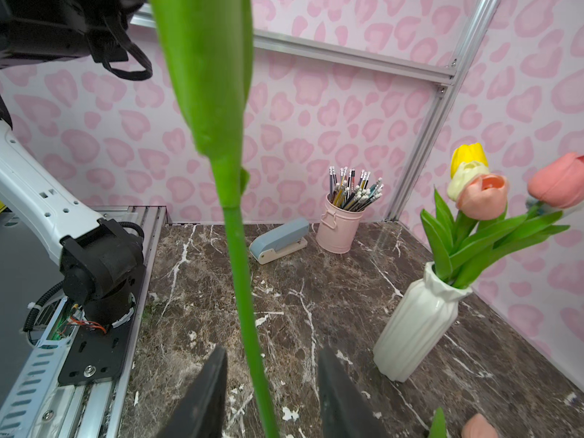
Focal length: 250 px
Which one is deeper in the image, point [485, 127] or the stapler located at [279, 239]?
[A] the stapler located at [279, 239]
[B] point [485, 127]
B
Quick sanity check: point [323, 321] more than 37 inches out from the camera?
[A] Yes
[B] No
B
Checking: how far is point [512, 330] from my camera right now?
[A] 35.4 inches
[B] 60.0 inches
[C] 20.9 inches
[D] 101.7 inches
C
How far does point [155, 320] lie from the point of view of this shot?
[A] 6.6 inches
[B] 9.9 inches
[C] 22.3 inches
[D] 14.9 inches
D
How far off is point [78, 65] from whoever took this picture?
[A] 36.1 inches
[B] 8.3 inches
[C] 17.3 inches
C
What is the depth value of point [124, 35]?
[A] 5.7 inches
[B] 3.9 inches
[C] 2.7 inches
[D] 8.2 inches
A
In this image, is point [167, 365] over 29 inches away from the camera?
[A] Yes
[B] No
B
